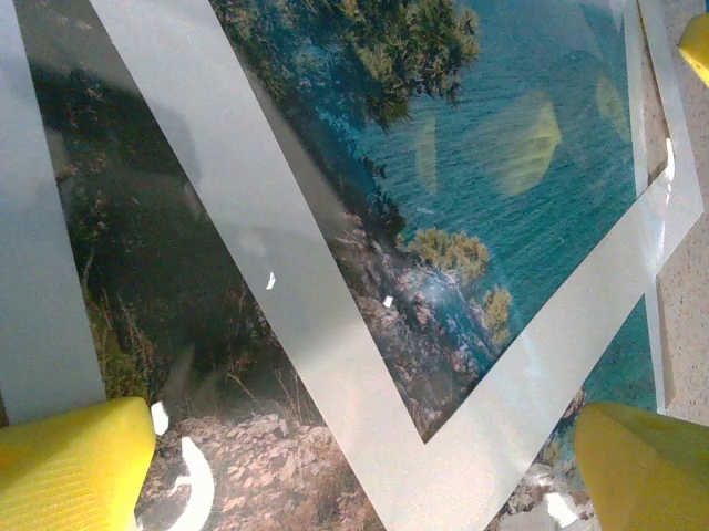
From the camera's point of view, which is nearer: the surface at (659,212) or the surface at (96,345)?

The surface at (96,345)

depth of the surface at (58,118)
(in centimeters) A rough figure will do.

8 centimeters

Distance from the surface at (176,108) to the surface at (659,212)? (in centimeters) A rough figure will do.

28 centimeters

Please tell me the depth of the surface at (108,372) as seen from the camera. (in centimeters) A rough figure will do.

9 centimeters

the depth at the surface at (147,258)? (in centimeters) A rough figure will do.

9 centimeters

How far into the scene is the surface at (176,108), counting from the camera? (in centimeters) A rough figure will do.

10 centimeters

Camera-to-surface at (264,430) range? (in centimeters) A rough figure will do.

11 centimeters

